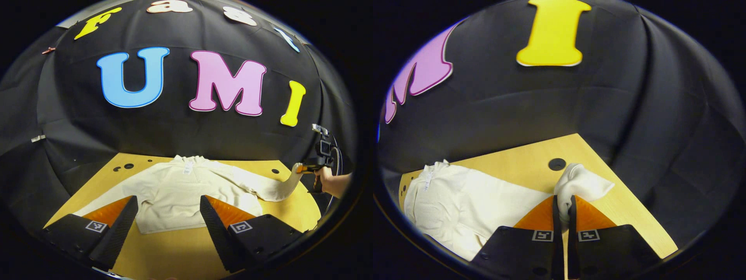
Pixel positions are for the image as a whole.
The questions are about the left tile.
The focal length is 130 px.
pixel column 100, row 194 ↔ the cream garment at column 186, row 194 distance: 348 millimeters
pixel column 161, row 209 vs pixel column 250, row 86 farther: pixel column 250, row 86
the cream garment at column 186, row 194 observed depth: 437 millimeters
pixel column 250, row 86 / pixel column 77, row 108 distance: 881 millimeters
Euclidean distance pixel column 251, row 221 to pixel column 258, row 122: 575 millimeters
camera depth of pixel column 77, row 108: 478 millimeters
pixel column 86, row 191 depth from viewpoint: 350 millimeters
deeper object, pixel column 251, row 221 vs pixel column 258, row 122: pixel column 258, row 122
